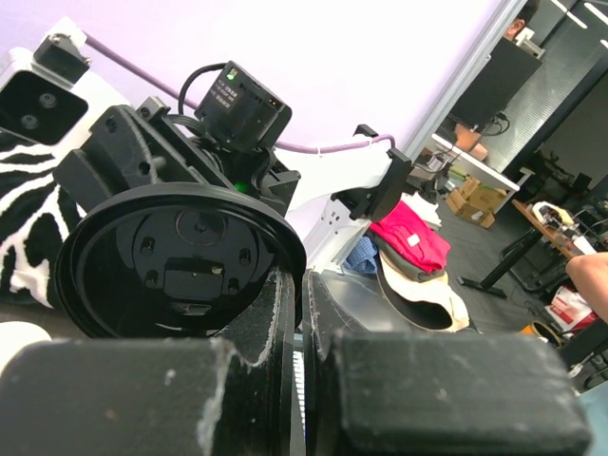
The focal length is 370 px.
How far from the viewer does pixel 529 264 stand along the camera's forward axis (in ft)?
12.816

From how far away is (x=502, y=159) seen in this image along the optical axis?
4514 millimetres

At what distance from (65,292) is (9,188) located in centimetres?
52.0

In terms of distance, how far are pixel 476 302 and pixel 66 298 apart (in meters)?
3.180

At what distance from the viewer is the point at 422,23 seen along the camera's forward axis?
724 millimetres

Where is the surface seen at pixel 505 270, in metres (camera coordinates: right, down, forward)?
(1.669, 0.334, 3.077)

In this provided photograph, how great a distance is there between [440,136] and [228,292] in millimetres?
1005

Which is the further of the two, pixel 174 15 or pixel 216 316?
pixel 174 15

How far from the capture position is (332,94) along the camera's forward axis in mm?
783

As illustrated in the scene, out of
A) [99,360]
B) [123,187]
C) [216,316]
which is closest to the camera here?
[99,360]

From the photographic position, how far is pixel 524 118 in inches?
171.48

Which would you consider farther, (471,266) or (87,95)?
(471,266)

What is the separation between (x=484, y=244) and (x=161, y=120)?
4223mm

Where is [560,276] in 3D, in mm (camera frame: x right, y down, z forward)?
(2367, 434, 3413)

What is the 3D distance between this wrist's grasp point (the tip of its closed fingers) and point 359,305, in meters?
0.850

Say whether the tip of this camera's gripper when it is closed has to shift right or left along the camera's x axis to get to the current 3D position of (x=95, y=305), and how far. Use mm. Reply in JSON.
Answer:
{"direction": "left", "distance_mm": 78}

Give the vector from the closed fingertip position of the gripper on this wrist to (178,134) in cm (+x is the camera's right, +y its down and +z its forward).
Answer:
(-7.7, -7.9, 8.6)

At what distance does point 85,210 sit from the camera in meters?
0.215

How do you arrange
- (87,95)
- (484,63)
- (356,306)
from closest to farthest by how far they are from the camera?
1. (87,95)
2. (484,63)
3. (356,306)

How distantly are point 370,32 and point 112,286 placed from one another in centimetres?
72.8

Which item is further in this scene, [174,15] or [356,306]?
[356,306]

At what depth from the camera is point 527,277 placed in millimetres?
3752

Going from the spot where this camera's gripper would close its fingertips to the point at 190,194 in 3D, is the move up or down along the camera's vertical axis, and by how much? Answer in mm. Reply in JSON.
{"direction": "up", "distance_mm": 31}

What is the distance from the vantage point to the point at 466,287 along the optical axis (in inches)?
120.02

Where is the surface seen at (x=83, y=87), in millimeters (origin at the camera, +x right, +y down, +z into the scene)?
(-138, -88, 230)

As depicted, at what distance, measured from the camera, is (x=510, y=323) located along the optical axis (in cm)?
292.0

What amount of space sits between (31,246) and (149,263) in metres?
0.483
